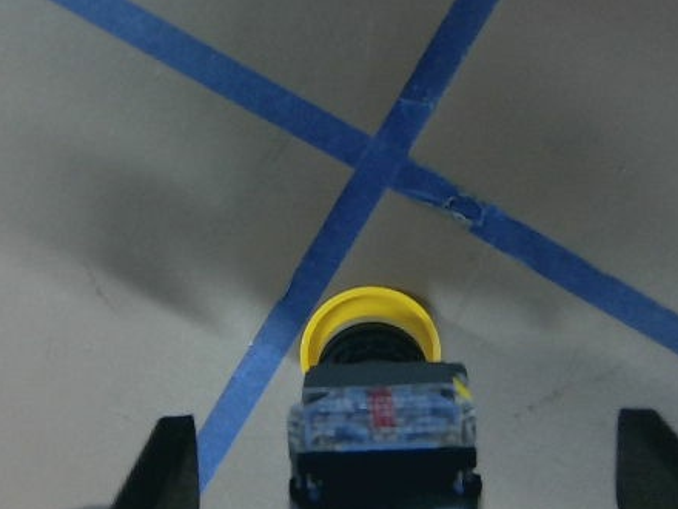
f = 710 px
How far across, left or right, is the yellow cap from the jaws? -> Left 0.9 cm
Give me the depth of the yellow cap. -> ~19.7 cm
